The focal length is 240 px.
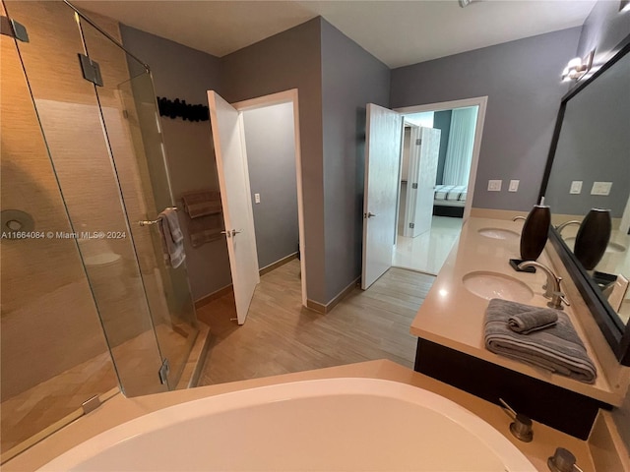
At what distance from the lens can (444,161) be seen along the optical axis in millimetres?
6672

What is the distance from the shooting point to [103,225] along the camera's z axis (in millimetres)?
1688

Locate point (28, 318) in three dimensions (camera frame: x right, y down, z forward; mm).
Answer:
(-1700, 487, 1429)

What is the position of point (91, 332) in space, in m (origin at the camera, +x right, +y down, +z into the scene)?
(-1.58, 0.68, 1.70)

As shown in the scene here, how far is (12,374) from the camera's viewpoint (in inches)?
54.9

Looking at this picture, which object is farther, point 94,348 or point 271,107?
point 271,107

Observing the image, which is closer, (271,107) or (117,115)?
(117,115)

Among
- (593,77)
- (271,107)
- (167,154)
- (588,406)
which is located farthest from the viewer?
(271,107)

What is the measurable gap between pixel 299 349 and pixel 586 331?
1.66 metres

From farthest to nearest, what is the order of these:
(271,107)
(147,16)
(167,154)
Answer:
(271,107) > (167,154) > (147,16)

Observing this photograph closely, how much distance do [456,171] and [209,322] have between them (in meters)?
6.90

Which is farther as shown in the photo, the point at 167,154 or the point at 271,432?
the point at 167,154

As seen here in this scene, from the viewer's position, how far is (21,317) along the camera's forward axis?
1.41m

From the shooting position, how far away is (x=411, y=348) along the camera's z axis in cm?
193

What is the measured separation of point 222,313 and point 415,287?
215 centimetres

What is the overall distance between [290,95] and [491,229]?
211cm

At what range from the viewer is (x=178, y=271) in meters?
2.13

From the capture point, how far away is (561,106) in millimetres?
2064

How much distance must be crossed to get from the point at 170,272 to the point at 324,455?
1825 mm

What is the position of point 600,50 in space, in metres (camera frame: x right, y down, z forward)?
(1.63, -1.05, 1.37)

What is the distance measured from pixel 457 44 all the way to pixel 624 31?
1.45 metres

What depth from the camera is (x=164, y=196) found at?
2070mm

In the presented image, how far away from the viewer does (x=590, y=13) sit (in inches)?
68.7
